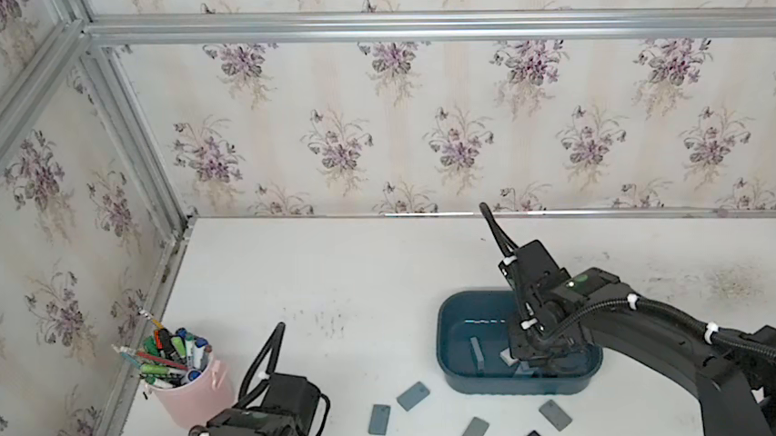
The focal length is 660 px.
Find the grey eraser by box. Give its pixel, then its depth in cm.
(559, 420), 96.2 cm
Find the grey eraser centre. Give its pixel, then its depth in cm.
(476, 428), 94.9 cm
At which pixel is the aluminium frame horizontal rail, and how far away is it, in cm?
(398, 25), 97.1 cm
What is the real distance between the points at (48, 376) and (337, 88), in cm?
59.0
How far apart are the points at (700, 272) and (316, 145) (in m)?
0.698
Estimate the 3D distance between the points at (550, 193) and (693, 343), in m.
0.679
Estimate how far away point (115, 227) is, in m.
1.071
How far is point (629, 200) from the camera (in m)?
1.259
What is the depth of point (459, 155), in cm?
116.8
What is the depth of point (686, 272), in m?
1.142
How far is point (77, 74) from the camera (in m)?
0.967
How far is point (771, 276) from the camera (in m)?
1.137
